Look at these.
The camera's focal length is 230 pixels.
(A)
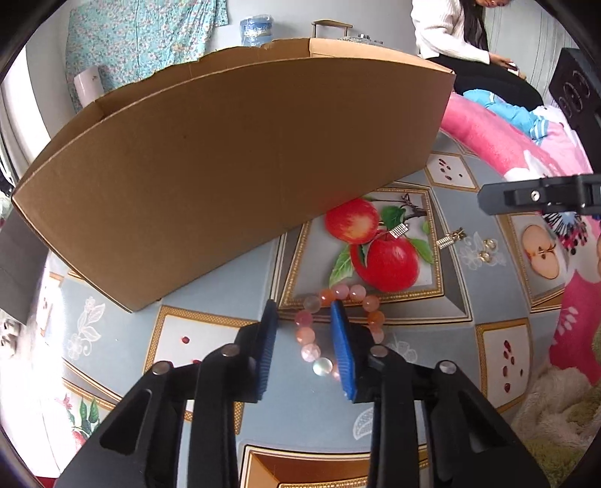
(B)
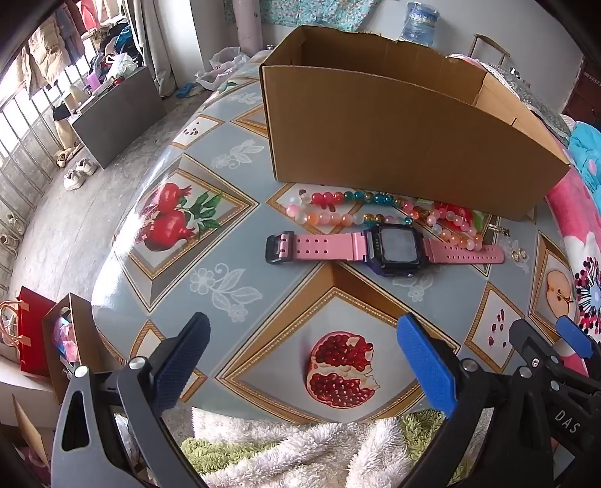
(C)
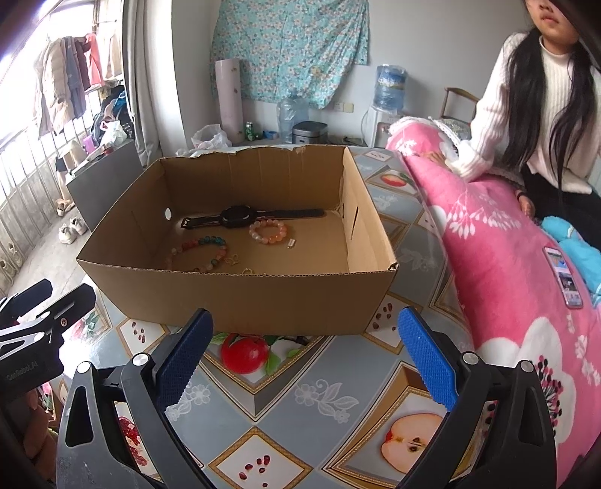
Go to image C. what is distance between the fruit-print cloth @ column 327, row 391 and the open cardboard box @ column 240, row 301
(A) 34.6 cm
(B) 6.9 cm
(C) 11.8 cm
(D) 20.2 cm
C
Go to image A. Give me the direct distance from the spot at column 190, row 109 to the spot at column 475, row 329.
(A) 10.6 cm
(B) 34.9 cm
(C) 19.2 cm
C
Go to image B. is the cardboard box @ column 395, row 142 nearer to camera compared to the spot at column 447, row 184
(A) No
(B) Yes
B
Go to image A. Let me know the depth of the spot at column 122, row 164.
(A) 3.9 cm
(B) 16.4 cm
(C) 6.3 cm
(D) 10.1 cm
C
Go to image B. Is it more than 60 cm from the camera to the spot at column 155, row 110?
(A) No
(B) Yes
B
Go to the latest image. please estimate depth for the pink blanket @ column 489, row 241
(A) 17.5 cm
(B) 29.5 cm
B
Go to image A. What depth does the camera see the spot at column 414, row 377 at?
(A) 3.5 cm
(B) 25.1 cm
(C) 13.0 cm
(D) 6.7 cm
D
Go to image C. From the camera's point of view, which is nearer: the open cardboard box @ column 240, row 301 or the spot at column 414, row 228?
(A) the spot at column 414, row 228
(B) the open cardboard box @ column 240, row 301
B
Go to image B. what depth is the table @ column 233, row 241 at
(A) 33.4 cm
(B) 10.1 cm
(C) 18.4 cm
C
